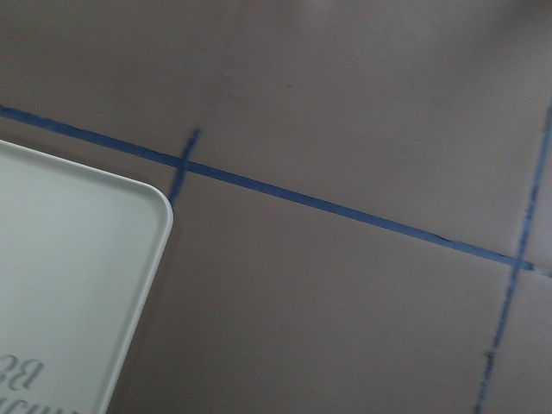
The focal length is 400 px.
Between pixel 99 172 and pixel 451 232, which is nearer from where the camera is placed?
pixel 99 172

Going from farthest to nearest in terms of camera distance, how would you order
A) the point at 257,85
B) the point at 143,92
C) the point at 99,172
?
the point at 257,85, the point at 143,92, the point at 99,172

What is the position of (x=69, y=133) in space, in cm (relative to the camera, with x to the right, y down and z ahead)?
(-19.2, -7.0, 37.1)

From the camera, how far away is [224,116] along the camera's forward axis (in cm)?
40.5

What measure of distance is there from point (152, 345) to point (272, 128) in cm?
24.2

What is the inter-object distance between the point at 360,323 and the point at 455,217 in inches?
6.58

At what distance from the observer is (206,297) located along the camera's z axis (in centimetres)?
38.5

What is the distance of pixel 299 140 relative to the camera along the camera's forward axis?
16.62 inches

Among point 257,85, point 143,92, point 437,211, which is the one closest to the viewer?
point 143,92

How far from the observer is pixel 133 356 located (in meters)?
0.367

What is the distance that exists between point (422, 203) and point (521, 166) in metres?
0.146

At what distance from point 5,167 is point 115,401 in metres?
0.228

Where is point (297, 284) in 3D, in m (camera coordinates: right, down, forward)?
(0.022, 0.076, 0.408)

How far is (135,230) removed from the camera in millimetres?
374

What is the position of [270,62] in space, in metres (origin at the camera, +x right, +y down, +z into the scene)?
(-0.006, -0.153, 0.419)

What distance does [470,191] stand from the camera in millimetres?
469

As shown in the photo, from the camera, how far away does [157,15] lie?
396 millimetres

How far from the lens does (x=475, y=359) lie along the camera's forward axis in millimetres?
452

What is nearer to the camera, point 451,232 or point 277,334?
point 277,334

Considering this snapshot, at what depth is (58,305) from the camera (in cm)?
35.7

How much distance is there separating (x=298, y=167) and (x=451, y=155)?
18.6 centimetres

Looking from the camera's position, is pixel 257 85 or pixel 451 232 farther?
pixel 451 232

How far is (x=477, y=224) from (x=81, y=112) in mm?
440
